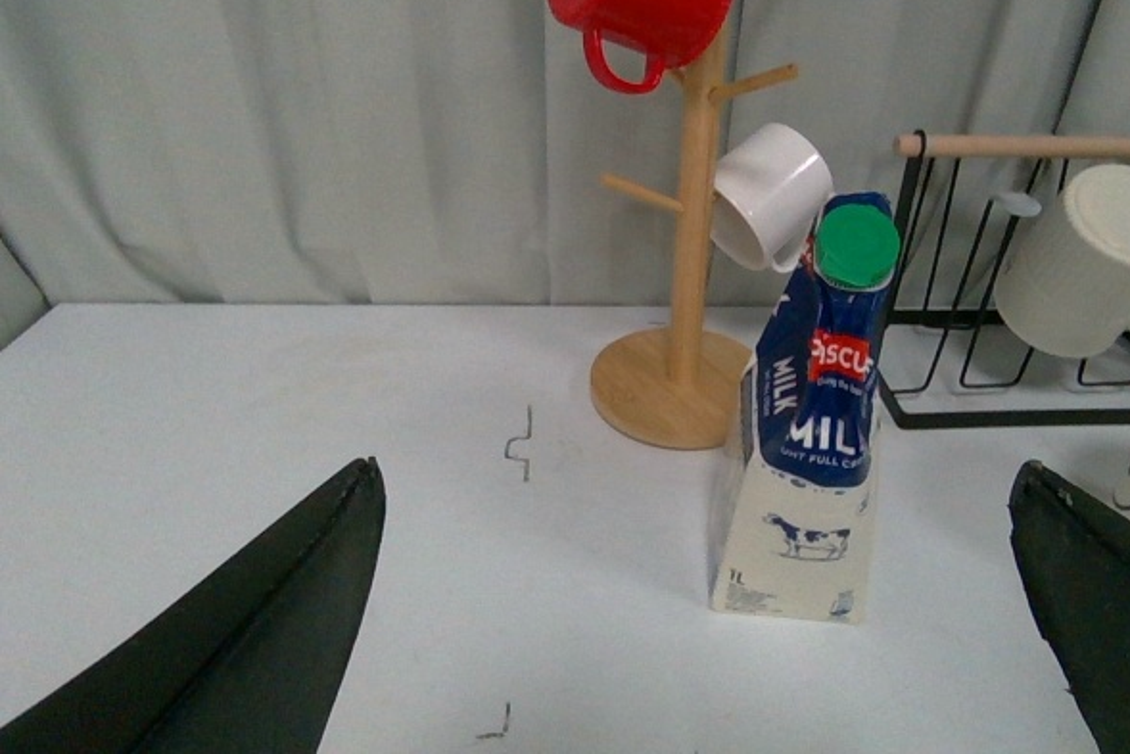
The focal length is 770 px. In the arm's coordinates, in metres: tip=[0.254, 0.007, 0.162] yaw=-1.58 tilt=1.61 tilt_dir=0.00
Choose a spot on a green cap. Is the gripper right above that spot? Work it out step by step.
Green cap: pixel (858, 240)
Spot straight below the gripper: below the picture
Gap right in the picture ≈ 0.079 m
Gap up in the picture ≈ 0.173 m
Picture right, in the arm's axes = (cos(yaw), sin(yaw)) = (cos(-1.58), sin(-1.58)) = (-0.009, -1.000)
Picture up, in the arm's axes = (-sin(yaw), cos(yaw)) = (1.000, -0.009)
Move = gap right × picture right + gap up × picture up = 0.079 × (-0.009, -1.000) + 0.173 × (1.000, -0.009) = (0.172, -0.081) m
Target = tip + move = (0.254, 0.007) + (0.172, -0.081) = (0.426, -0.074) m
Distance to move = √(0.172² + (-0.081)²) = 0.190 m
Lined up (within 0.02 m)? 0.190 ≥ 0.02, so no
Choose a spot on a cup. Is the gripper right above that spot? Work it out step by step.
Cup: pixel (774, 183)
Spot straight below the gripper: below the picture
Gap right in the picture ≈ 0.087 m
Gap up in the picture ≈ 0.349 m
Picture right, in the arm's axes = (cos(yaw), sin(yaw)) = (cos(-1.58), sin(-1.58)) = (-0.009, -1.000)
Picture up, in the arm's axes = (-sin(yaw), cos(yaw)) = (1.000, -0.009)
Move = gap right × picture right + gap up × picture up = 0.087 × (-0.009, -1.000) + 0.349 × (1.000, -0.009) = (0.348, -0.090) m
Target = tip + move = (0.254, 0.007) + (0.348, -0.090) = (0.602, -0.083) m
Distance to move = √(0.348² + (-0.090)²) = 0.359 m
Lined up (within 0.02 m)? 0.359 ≥ 0.02, so no
